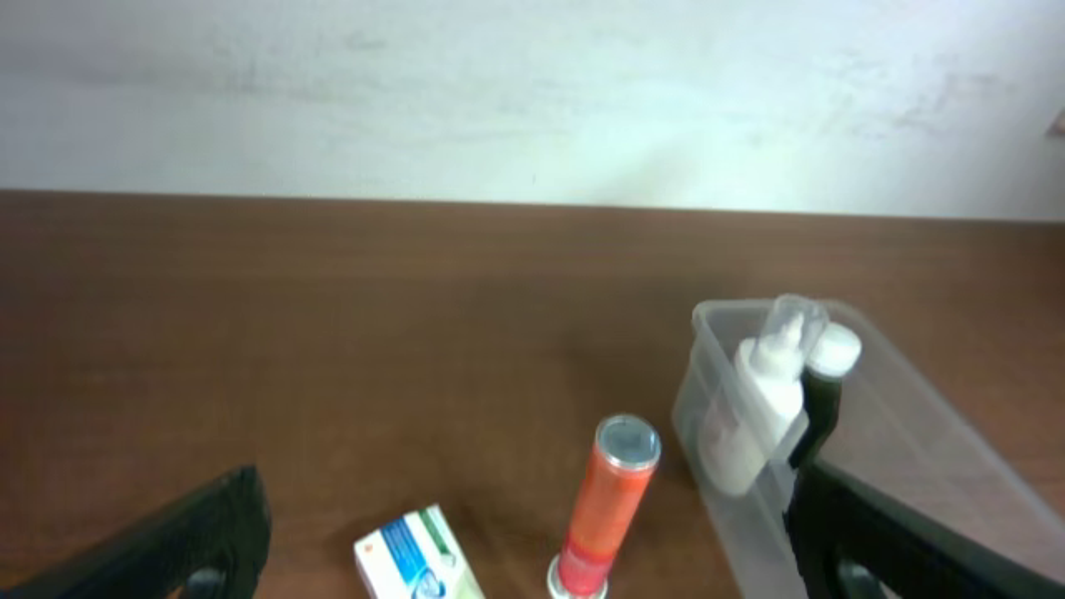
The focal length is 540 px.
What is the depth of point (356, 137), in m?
0.580
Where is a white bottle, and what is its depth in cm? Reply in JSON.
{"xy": [756, 421], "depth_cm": 30.3}
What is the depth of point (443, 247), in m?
0.566
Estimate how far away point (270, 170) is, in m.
0.588
